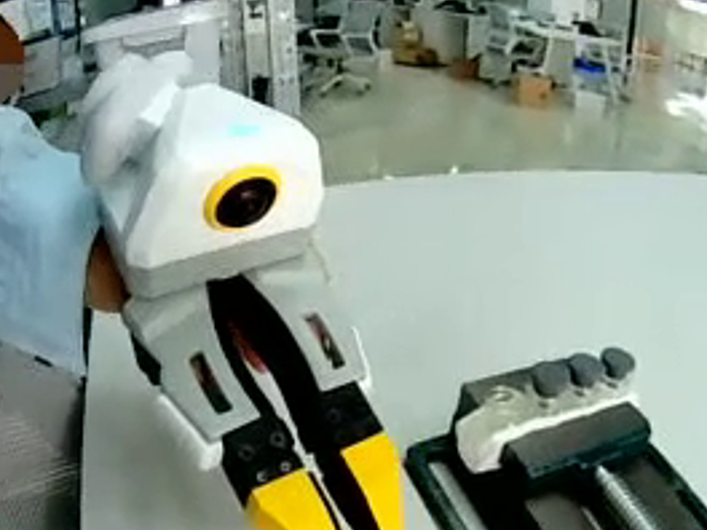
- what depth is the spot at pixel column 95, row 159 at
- 17.5 cm
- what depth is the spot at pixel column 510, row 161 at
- 326.9 cm
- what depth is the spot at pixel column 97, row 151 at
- 17.4 cm
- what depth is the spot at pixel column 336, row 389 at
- 20.3 cm
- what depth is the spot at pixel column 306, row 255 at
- 23.5 cm
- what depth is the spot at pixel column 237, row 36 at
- 139.2 cm
